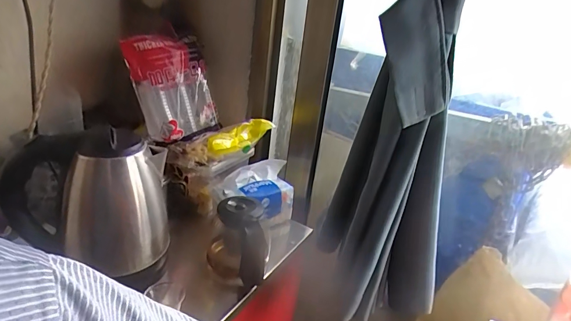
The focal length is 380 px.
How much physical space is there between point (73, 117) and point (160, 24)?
0.270 meters

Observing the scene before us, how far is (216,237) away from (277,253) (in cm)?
17.3

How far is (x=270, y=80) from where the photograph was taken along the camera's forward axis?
95.0 centimetres

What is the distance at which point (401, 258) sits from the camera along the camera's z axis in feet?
2.144

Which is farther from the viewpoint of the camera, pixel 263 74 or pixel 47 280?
pixel 263 74

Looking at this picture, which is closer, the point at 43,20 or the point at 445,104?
the point at 445,104

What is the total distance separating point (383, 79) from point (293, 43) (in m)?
0.428

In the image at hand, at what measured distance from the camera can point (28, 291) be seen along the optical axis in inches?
8.09

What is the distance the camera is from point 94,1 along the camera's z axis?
70.4 centimetres

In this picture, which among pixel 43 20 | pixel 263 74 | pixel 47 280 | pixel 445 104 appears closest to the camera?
pixel 47 280

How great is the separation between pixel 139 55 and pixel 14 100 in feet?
0.737

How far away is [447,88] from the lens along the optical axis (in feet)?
1.626

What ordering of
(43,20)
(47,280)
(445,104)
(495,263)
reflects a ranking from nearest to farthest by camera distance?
(47,280) < (445,104) < (43,20) < (495,263)

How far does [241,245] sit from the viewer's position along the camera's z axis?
613 mm

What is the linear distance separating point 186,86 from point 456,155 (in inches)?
25.22

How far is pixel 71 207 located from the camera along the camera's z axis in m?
0.539

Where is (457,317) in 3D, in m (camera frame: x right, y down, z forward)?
(0.402, 0.368, 0.890)

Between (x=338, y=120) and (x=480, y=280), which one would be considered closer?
(x=480, y=280)

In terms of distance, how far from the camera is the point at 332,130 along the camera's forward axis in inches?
41.73

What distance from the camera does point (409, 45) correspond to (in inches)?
18.99

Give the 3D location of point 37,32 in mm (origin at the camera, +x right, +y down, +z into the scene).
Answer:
(-388, -200, 596)

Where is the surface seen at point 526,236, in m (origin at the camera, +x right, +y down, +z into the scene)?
(0.584, 0.184, 0.922)
